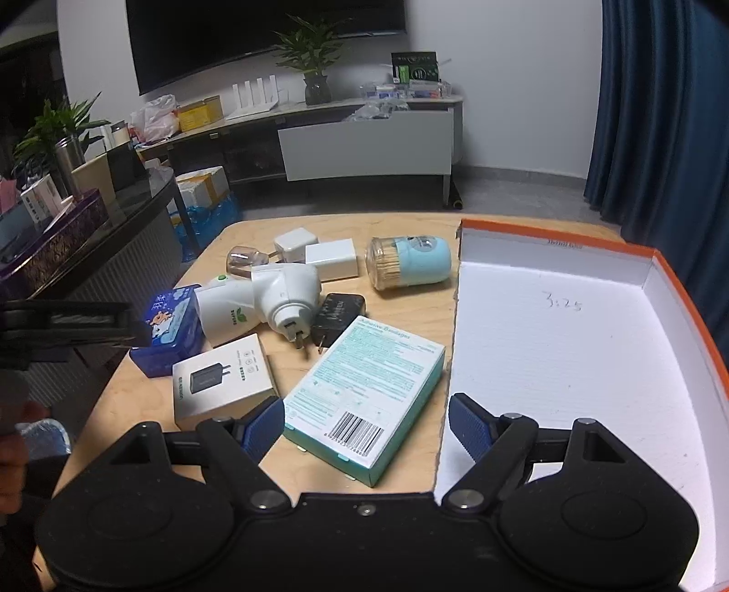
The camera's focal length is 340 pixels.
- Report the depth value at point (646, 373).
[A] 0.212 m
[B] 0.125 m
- A
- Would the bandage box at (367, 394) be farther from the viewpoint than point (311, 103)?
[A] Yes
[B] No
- B
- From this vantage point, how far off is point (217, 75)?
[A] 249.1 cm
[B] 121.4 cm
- B
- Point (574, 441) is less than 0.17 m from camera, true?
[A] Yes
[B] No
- A
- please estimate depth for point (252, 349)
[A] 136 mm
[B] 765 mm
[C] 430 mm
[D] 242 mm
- D
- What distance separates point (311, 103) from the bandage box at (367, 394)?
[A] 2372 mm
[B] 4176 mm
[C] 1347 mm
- C
